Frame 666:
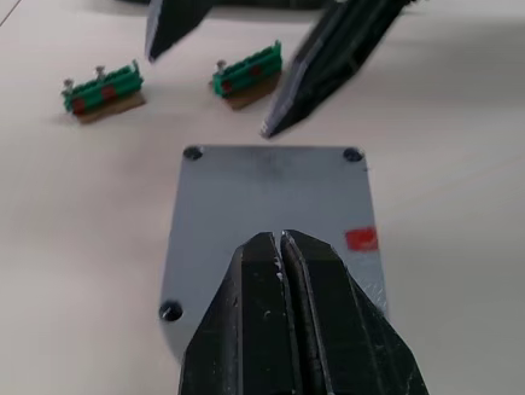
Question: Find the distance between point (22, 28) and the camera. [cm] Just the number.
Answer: 34.4

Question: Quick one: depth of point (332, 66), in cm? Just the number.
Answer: 17.5

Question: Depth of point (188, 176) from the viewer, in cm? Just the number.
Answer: 18.3

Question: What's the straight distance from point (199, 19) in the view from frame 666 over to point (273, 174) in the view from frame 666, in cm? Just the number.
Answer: 10.5

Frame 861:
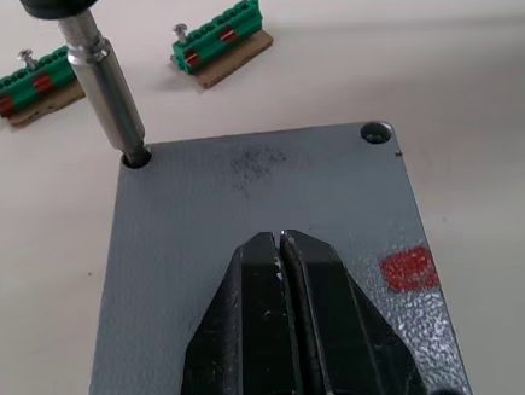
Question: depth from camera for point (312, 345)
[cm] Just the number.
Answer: 6.7

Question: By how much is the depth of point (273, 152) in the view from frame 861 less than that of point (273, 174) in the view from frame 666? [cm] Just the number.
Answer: 5.9

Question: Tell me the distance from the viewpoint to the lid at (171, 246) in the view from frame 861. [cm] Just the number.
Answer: 10.6

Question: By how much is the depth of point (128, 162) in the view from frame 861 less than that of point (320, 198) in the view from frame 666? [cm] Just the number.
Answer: 5.4

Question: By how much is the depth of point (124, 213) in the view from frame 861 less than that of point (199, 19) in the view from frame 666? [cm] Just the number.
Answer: 12.6

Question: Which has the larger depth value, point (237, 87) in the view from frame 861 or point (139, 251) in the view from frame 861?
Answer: point (237, 87) in the view from frame 861

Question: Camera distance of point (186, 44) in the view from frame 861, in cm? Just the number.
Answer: 21.6

